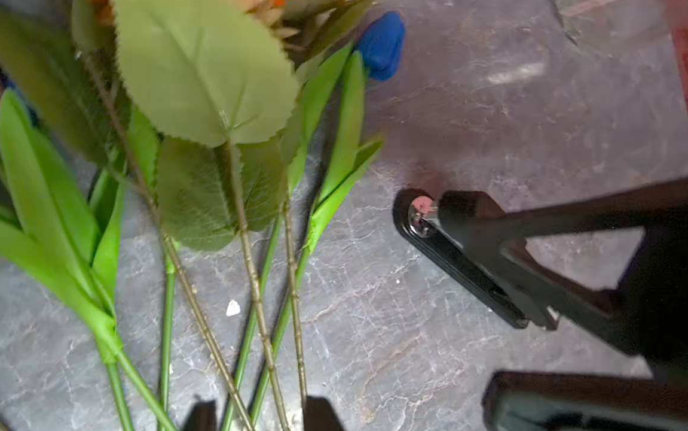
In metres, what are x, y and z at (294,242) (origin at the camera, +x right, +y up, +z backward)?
(-0.034, -0.016, -0.264)

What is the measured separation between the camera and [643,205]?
6.40 inches

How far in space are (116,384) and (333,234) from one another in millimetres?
155

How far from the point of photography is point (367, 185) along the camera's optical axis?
300 mm

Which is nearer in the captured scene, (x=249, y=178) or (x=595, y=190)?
(x=249, y=178)

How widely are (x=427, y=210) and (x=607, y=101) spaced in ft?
0.949

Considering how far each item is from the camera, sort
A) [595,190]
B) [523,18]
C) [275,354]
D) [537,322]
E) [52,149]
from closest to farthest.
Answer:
[52,149] < [275,354] < [537,322] < [523,18] < [595,190]

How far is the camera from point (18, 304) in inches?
6.88

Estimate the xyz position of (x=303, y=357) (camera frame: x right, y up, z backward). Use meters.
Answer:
(-0.028, -0.084, -0.262)

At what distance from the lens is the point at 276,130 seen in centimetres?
18.6

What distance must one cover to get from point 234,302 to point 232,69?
0.133 m

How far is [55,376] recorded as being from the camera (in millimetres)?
183

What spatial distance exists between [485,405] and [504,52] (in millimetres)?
358

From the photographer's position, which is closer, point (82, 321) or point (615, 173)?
point (82, 321)

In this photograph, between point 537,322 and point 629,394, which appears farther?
point 537,322

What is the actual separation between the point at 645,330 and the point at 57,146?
27.1 centimetres

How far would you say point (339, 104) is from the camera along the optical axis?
0.287m

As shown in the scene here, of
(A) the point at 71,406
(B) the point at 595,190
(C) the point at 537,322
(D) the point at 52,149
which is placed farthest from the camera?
(B) the point at 595,190

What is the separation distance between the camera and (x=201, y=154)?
0.671 feet

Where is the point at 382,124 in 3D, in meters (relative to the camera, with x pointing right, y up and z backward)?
(0.026, 0.065, -0.312)

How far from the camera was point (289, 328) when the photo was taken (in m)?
0.258

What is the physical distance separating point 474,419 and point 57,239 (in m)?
0.315

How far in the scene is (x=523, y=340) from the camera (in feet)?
1.244
